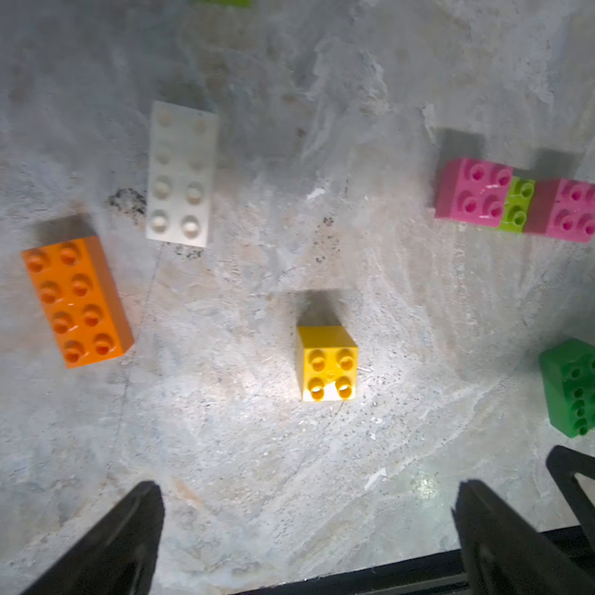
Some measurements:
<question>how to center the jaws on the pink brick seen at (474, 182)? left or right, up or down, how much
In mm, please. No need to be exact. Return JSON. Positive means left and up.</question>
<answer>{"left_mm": -93, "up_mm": 61}</answer>
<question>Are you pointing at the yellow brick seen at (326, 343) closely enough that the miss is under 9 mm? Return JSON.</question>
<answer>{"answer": false}</answer>
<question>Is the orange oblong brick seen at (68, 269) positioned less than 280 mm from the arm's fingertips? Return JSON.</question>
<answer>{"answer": true}</answer>
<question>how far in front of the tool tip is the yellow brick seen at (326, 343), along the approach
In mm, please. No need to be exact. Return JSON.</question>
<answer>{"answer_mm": 104}</answer>
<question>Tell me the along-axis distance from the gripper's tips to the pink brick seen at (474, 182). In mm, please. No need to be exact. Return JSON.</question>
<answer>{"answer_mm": 134}</answer>
